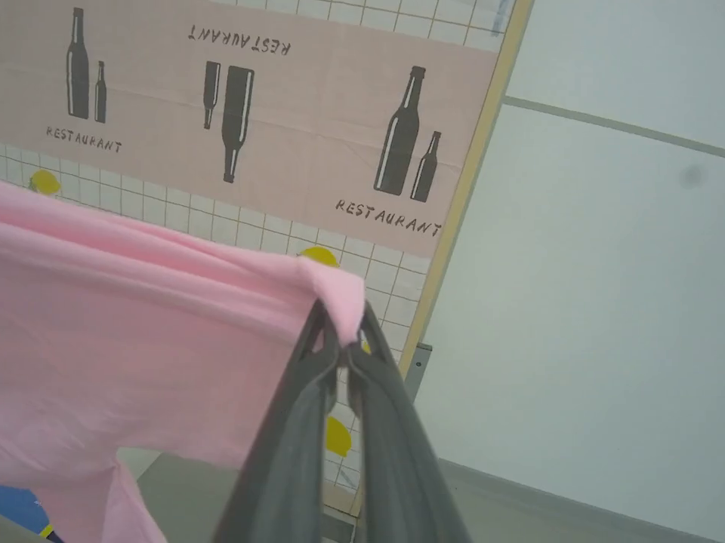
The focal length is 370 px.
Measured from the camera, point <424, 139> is 552 mm away.
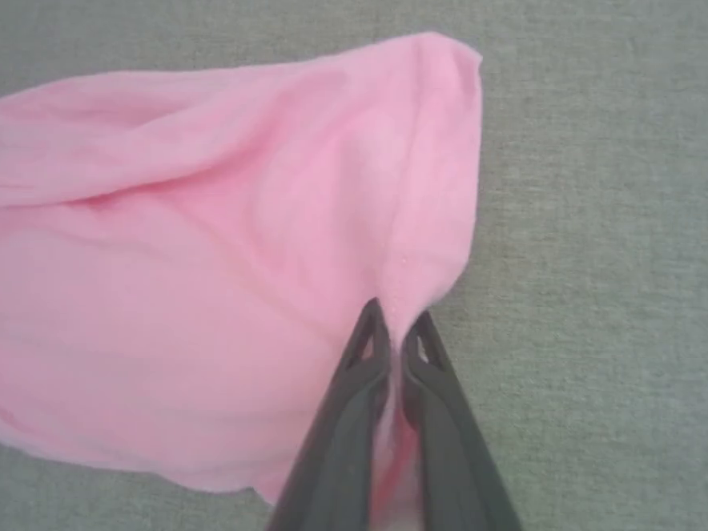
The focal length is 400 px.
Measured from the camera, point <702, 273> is 113 mm away.
